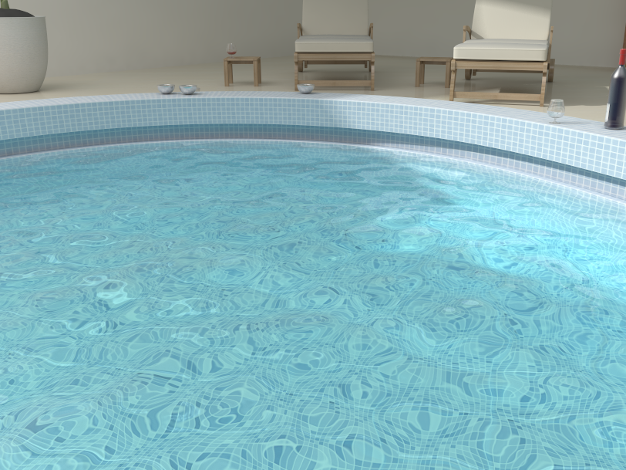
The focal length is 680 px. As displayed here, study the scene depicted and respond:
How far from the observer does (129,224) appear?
3.36 metres

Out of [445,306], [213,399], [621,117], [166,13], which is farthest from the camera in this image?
[166,13]

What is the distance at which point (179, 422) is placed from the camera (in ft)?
5.80

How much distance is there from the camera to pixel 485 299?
2.46 metres

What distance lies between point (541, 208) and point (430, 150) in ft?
4.78

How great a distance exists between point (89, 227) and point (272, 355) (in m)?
1.60

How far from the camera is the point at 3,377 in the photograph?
199 cm

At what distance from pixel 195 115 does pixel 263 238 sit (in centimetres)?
243

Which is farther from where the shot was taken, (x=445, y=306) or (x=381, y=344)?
(x=445, y=306)

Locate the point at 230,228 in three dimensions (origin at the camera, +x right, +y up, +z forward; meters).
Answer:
(-0.39, 0.03, 3.28)

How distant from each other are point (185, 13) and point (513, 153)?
222 inches

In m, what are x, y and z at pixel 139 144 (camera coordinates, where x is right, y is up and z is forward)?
(-1.32, 0.68, 5.22)

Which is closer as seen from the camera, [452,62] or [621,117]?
[621,117]

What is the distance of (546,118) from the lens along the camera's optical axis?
4.18 meters

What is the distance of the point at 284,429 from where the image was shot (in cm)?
173

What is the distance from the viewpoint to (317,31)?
23.8 feet

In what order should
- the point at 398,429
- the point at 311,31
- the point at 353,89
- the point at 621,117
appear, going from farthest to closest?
the point at 311,31, the point at 353,89, the point at 621,117, the point at 398,429

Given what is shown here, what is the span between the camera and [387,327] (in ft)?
7.41

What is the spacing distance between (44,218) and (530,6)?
4927 mm

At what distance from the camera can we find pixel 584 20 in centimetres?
802

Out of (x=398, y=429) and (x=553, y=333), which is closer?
(x=398, y=429)

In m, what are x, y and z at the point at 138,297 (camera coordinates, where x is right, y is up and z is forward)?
(-0.64, -0.23, 2.52)

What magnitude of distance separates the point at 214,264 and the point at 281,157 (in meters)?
2.03
